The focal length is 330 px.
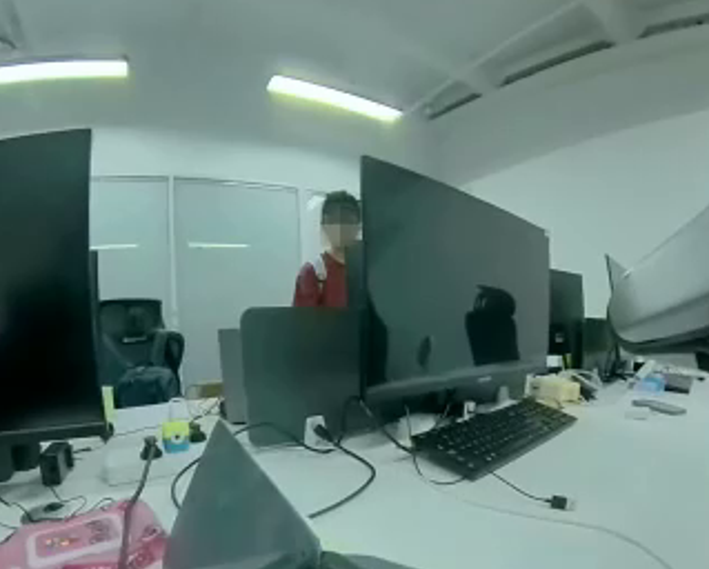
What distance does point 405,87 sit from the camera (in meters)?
3.980

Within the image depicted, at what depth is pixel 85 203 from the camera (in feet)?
1.071

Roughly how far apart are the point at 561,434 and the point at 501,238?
1.413ft

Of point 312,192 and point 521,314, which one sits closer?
point 521,314

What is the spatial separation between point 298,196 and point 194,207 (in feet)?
3.547

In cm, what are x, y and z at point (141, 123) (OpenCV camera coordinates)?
(-190.6, -163.2, 283.7)

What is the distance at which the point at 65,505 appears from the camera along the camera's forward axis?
0.274 m

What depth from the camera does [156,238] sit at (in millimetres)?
2769

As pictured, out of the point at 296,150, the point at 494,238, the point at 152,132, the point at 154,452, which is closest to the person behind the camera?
the point at 154,452

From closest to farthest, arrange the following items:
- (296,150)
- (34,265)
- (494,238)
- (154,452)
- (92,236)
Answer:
(34,265) < (154,452) < (494,238) < (92,236) < (296,150)

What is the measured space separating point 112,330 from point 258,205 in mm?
2339

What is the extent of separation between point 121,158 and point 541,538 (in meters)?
3.633

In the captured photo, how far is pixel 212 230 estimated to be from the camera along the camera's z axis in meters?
3.052

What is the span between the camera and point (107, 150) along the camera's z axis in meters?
2.644

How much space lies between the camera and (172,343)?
1.451 meters

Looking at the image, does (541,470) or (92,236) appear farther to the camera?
(92,236)

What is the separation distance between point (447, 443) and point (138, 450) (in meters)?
0.506

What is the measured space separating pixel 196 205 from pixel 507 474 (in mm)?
3248

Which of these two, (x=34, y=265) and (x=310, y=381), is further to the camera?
(x=310, y=381)

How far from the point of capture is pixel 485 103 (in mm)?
4054

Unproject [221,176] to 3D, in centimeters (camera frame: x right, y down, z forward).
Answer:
(-124.1, -108.5, 318.1)

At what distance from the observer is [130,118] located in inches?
109.60

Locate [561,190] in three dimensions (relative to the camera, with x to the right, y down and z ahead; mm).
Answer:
(1998, -1000, 3199)
